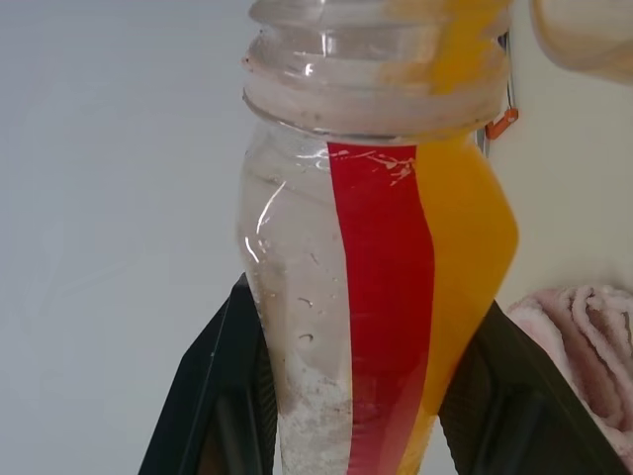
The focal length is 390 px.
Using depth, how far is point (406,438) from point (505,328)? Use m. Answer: 0.028 metres
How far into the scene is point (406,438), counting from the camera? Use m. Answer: 0.075 metres
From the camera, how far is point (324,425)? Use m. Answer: 0.075 metres
